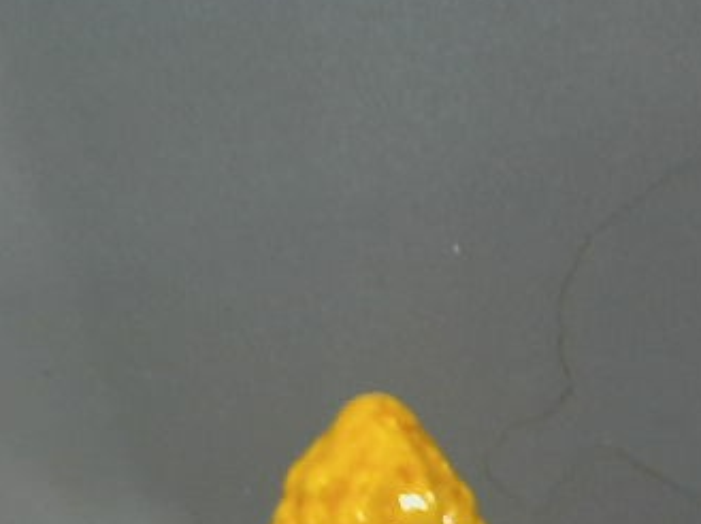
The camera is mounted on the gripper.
Of the point at (422,450) and the point at (216,43), the one sitting further away is the point at (216,43).
The estimated depth of the point at (335,476) from the camera is 0.146 m.
The image puts the point at (667,297) at a depth of 0.198 m.
The z-distance from the camera to the point at (43,505) is 0.212 m.
As the crow flies, the point at (478,235) to the point at (160,427) is 0.078 m.
From the lens, the point at (160,427) is about 0.208 m away.
